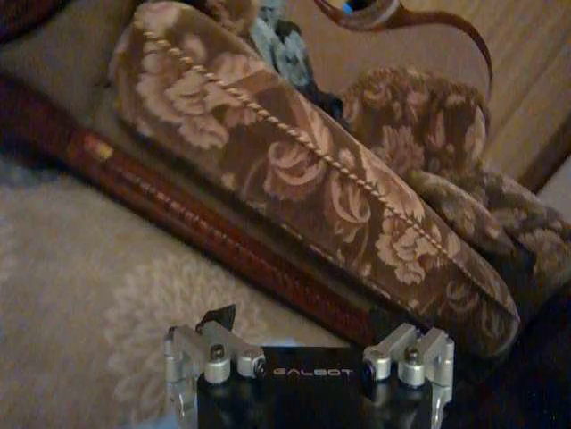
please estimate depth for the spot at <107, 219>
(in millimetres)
767 millimetres

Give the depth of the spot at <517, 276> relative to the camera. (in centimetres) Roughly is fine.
104 centimetres

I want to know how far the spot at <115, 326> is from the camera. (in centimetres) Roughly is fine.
61 centimetres

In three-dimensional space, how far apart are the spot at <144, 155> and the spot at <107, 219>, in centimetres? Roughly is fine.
18 centimetres

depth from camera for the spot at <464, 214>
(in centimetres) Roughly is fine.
102 centimetres

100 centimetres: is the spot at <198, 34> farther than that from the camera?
No

